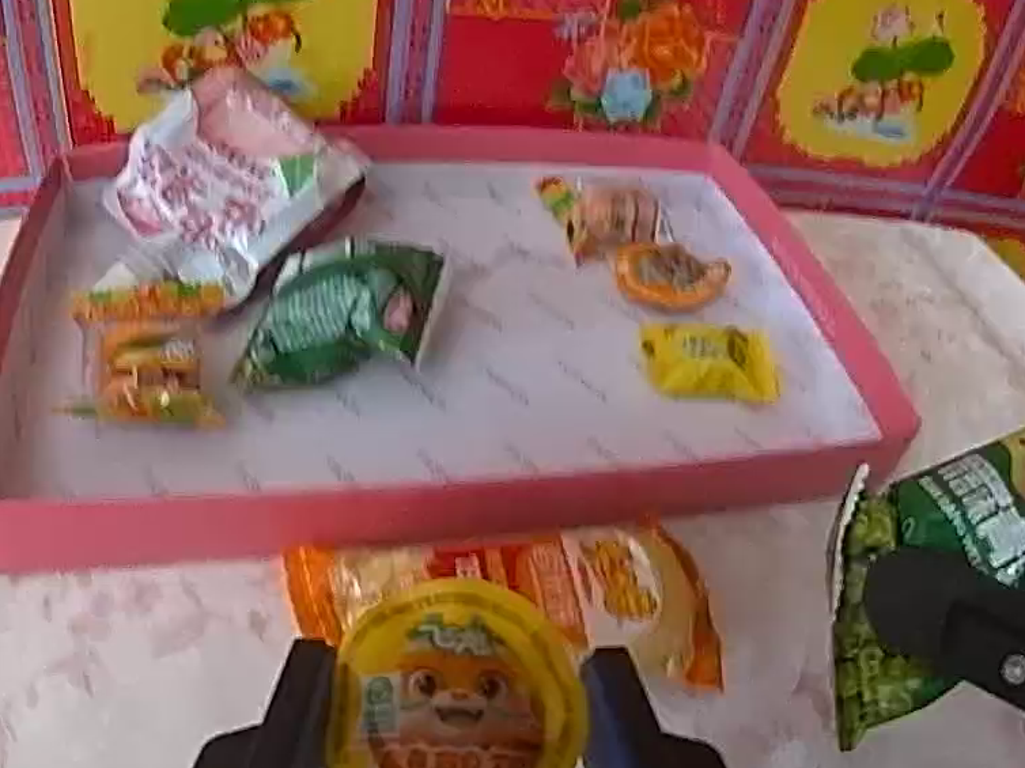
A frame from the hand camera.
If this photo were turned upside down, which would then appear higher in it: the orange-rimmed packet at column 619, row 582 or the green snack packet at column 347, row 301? The orange-rimmed packet
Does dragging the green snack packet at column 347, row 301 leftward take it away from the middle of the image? Yes
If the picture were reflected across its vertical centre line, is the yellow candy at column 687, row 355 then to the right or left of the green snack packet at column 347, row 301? Left
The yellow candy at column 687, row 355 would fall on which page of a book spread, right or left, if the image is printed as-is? Right
